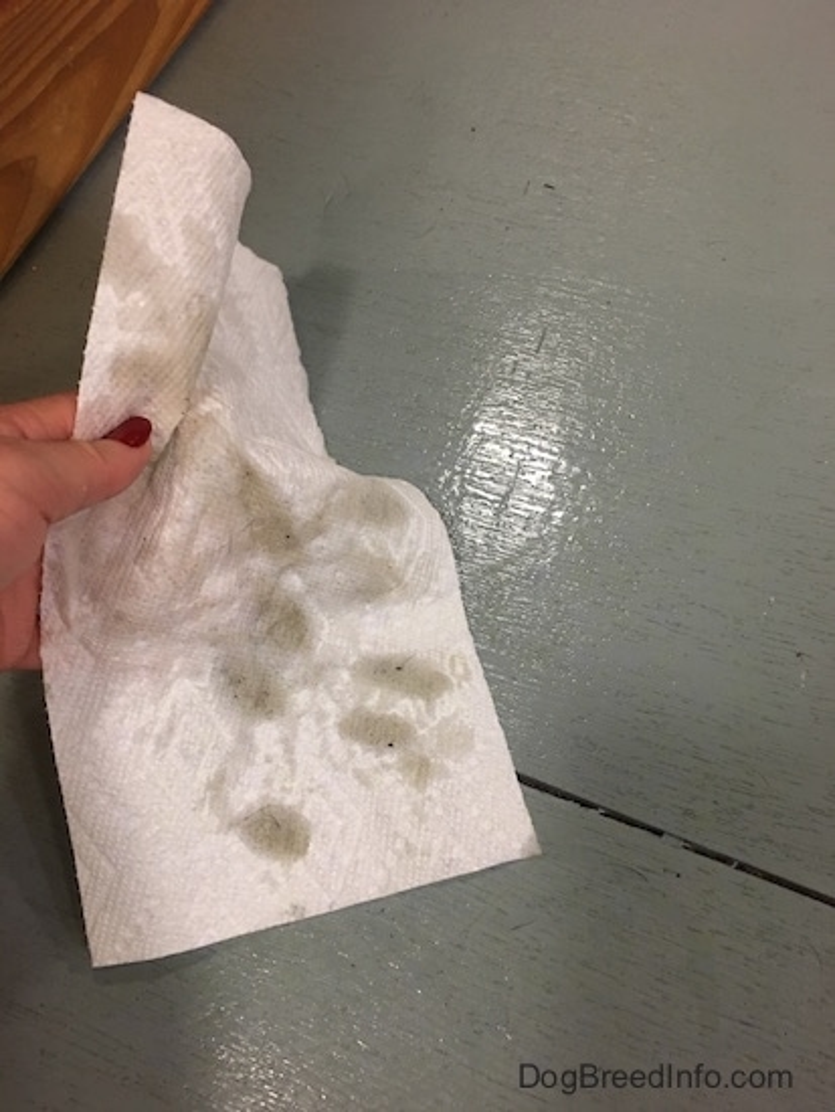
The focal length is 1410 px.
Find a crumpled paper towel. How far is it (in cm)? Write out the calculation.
Pixel: (249, 611)
Edge pixels: (146, 96), (304, 914)
Size in pixels = sqrt((304 - 146)**2 + (914 - 96)**2) = 833 px
True size ~ 25.5 cm
Distance from the camera = focal length * true size / size in pixels = 1410 * 25.5 / 833 = 43.2 cm
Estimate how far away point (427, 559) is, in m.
0.462
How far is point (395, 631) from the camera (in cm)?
45.2
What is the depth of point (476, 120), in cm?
52.7
